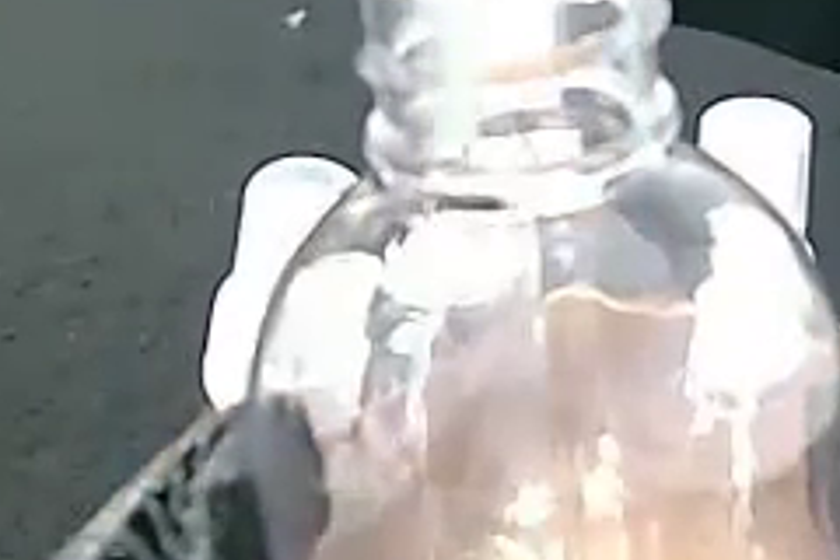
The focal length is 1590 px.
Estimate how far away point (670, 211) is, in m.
0.112
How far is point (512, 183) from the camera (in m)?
0.109
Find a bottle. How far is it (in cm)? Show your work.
Position in the image: (554, 344)
Edge pixels: (325, 466), (839, 455)
Size in pixels = sqrt((839 - 325)^2 + (466 - 455)^2) = 514 px
True size ≈ 3.6 cm
Distance from the camera = focal length * true size / size in pixels = 1590 * 3.6 / 514 = 11.1 cm
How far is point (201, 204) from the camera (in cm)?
43.7
